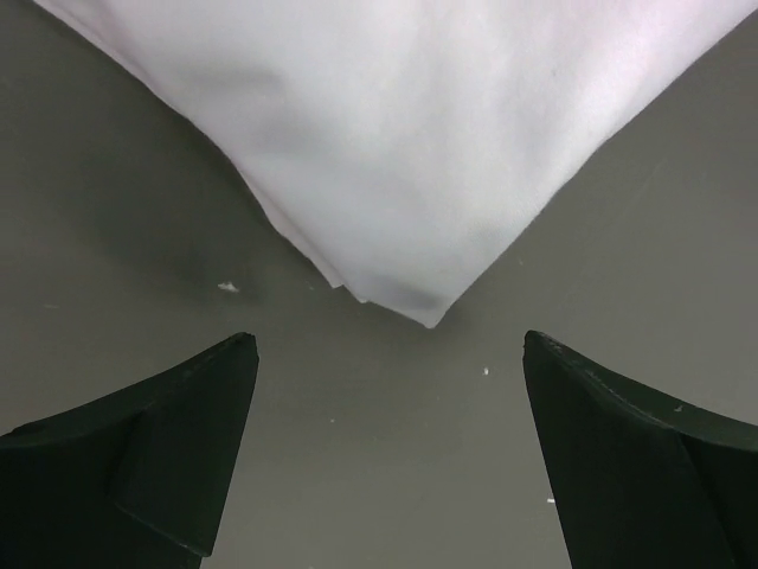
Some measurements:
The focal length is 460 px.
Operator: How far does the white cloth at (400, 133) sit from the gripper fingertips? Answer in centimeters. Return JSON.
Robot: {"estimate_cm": 7}
